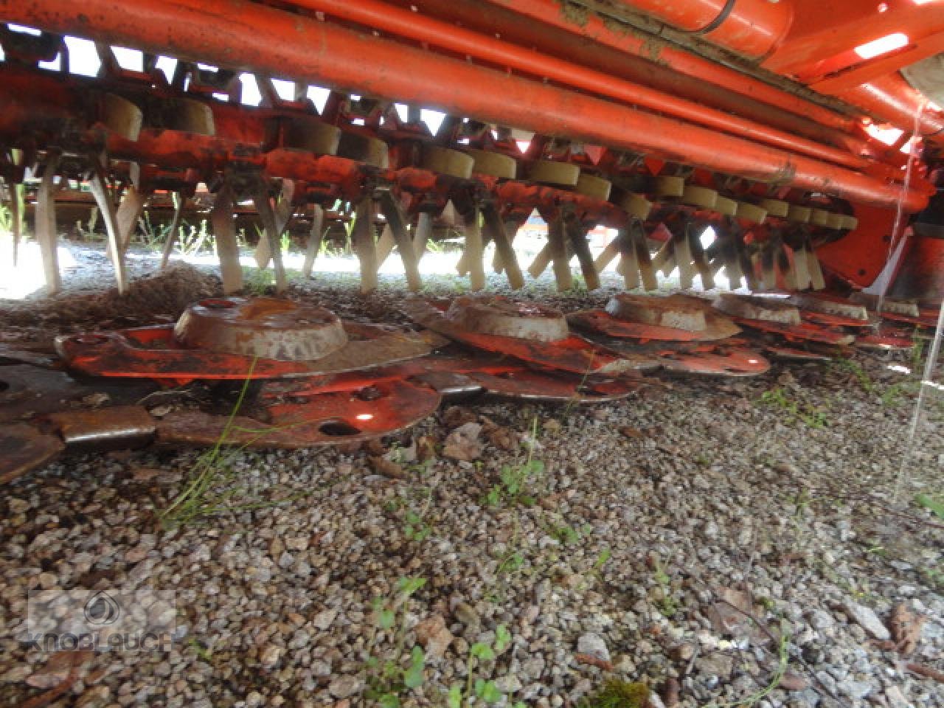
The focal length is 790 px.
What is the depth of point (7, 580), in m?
0.596
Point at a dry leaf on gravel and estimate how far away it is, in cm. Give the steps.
Location: (906, 629)
Endpoints: (900, 602), (909, 654)
Size in the image = sqrt((909 - 900)**2 + (654 - 602)**2) = 53 px
Actual size ~ 4.7 cm
Depth = focal length * actual size / size in the image = 790 * 4.7 / 53 = 70.1 cm
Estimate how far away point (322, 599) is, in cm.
64.3
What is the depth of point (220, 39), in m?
0.797
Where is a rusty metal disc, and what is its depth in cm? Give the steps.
Location: (223, 364)
Endpoints: (61, 356), (444, 342)
Size in the image = sqrt((444 - 61)**2 + (356 - 342)**2) = 383 px
Actual size ~ 40.7 cm
Depth = focal length * actual size / size in the image = 790 * 40.7 / 383 = 84.0 cm
